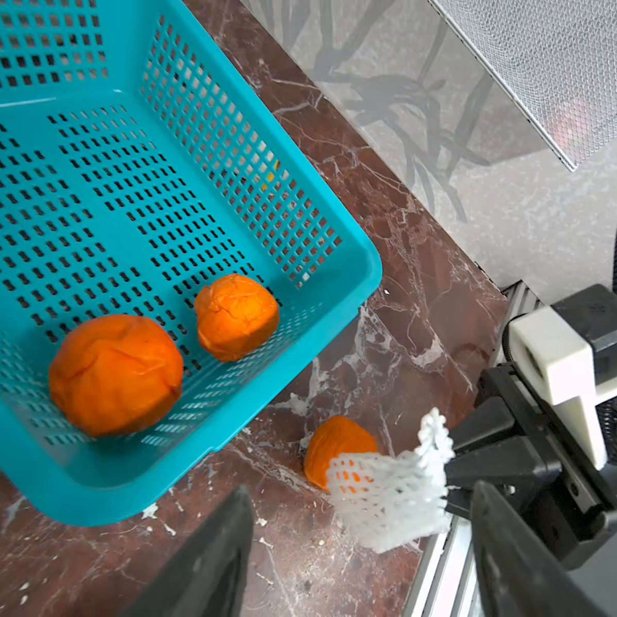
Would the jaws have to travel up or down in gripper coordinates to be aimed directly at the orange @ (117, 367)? In gripper coordinates, pointing straight at the orange @ (117, 367) requires the gripper to move down.
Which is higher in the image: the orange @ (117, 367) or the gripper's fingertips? In the image, the orange @ (117, 367) appears higher than the gripper's fingertips.
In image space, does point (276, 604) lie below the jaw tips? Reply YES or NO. YES.
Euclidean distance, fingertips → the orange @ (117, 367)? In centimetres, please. About 18.1 centimetres straight-line.
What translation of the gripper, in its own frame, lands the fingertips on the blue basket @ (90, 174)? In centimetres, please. Shift 24.0 centimetres to the left, 4.8 centimetres up and 26.2 centimetres forward.
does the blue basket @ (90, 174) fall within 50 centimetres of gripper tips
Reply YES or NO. YES.
